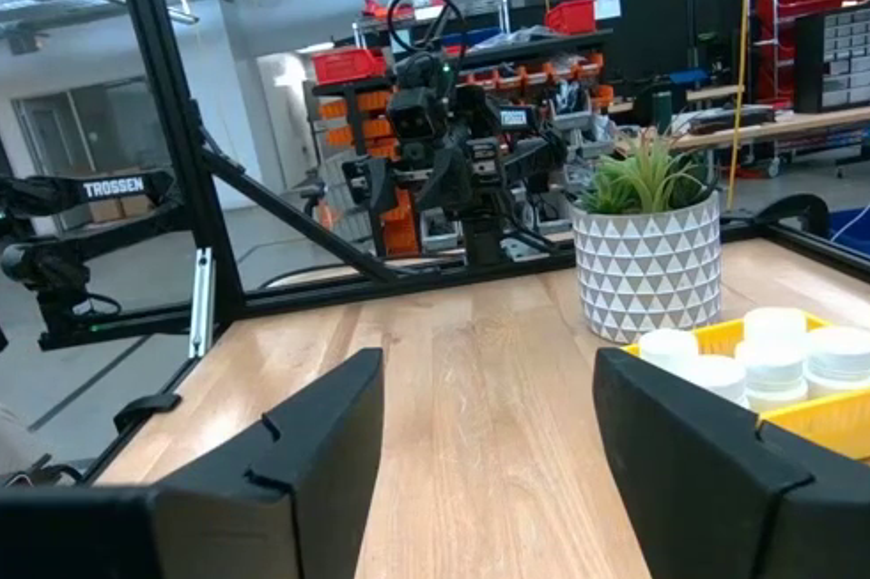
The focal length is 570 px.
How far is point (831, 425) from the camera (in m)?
0.318
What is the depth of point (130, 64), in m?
4.784
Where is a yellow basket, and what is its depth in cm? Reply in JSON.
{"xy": [856, 420], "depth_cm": 31.7}
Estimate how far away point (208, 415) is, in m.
0.542
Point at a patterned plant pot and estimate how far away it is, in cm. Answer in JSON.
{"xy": [647, 254], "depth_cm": 49.8}
